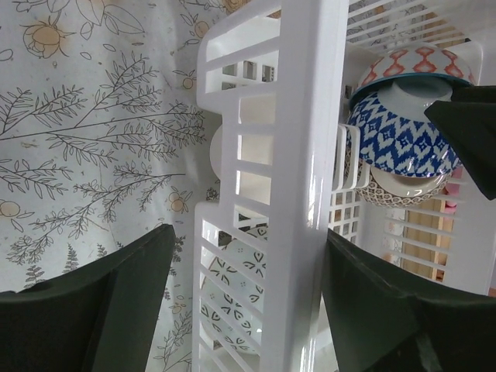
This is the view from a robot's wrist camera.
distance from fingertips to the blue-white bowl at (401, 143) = 19 cm
